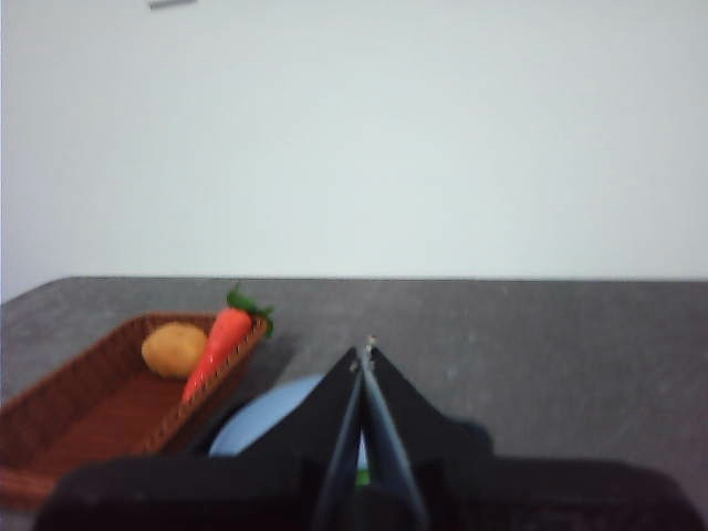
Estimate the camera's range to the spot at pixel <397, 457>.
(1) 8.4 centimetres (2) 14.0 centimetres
1
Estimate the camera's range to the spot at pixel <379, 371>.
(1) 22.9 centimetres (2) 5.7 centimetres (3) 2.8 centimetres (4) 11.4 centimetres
4
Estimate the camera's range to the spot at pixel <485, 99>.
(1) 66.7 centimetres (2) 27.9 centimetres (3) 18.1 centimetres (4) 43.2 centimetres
1
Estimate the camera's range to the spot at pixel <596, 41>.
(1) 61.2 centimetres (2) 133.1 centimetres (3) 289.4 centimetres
1
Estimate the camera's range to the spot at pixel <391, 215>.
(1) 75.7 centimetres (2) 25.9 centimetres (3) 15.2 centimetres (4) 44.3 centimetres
1
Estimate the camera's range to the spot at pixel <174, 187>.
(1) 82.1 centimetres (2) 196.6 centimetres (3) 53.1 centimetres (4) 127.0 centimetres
1
